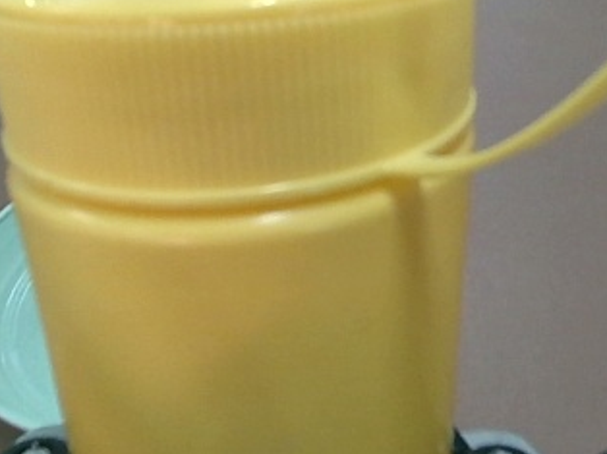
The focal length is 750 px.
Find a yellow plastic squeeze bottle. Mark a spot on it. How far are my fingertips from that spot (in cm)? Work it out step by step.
Where the fingertips would meet: at (291, 393), depth ≈ 16.4 cm
Yellow plastic squeeze bottle: at (217, 70), depth ≈ 7.1 cm
Forward = object depth - fingertip depth = 7.1 - 16.4 = -9.3 cm
Right of the fingertips ≈ -0.1 cm
Down from the fingertips ≈ -6.5 cm
Total distance = √(forward² + right² + down²) = √((-9.3)² + (-0.1)² + (-6.5)²) = 11.3 cm
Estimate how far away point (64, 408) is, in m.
0.098
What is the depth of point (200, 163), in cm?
7.4
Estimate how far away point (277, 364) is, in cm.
8.3
